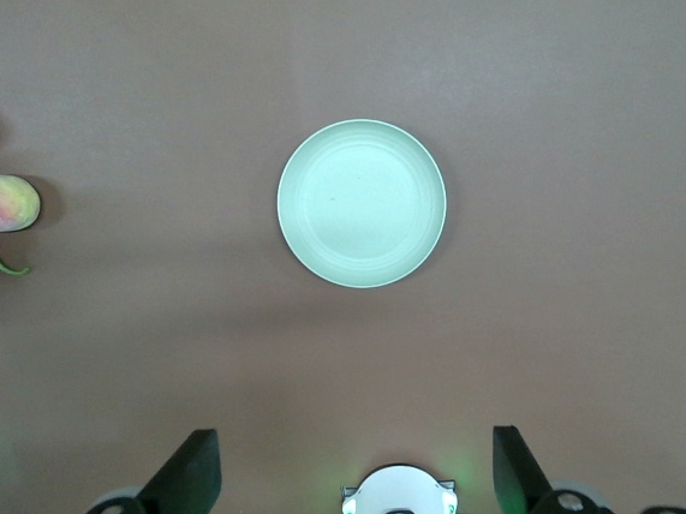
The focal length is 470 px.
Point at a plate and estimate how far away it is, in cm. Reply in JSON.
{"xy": [362, 191], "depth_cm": 63.5}
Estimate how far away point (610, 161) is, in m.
0.632
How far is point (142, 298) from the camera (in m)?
0.671
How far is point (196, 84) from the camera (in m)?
0.599
